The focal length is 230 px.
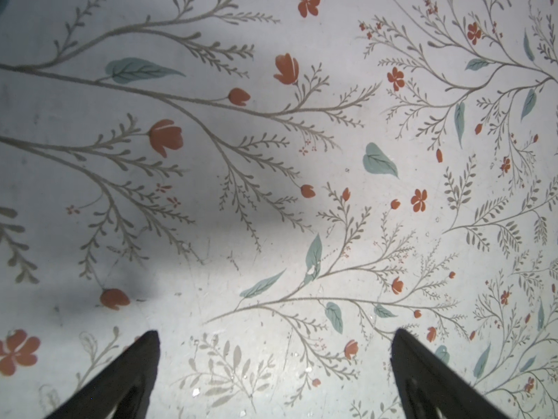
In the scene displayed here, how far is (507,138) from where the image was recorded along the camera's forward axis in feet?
0.687

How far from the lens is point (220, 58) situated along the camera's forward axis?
0.119 metres

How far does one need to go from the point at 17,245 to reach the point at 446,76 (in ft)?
0.882

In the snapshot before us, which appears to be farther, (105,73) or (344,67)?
(344,67)

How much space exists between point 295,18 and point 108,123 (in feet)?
0.362

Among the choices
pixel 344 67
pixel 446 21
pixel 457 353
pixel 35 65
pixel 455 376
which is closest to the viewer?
pixel 455 376

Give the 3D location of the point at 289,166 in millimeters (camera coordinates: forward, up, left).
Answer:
(136, 23, -6)

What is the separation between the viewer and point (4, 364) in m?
0.094

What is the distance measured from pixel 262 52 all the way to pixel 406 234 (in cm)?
14.7

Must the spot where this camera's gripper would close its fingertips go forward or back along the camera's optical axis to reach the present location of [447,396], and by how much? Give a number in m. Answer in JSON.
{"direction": "back", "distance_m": 0.028}

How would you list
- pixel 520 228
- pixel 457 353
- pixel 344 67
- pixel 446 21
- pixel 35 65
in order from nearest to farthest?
pixel 35 65 < pixel 344 67 < pixel 446 21 < pixel 457 353 < pixel 520 228

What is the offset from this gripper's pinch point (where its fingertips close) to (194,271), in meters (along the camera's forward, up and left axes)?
(0.026, 0.021, 0.041)

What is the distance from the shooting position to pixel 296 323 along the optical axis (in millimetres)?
143

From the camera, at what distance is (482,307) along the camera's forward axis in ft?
0.688

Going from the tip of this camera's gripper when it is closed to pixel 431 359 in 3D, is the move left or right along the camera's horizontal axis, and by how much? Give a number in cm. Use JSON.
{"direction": "right", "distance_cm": 5.2}

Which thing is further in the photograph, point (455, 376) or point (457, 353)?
point (457, 353)

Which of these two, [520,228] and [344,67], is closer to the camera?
[344,67]

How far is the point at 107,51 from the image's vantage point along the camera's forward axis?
10.1 centimetres

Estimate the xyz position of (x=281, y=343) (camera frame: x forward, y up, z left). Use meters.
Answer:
(0.140, -0.074, -0.002)

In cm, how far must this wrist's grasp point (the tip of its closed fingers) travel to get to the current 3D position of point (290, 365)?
6.2

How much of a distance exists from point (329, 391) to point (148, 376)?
11.9cm

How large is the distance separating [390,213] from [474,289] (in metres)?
0.115

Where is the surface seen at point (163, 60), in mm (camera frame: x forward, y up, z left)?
(109, 65, 54)

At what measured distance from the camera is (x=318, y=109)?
0.461 feet

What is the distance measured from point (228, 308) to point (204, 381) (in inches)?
1.47

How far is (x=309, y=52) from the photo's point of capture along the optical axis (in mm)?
137

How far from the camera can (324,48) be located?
5.51 inches
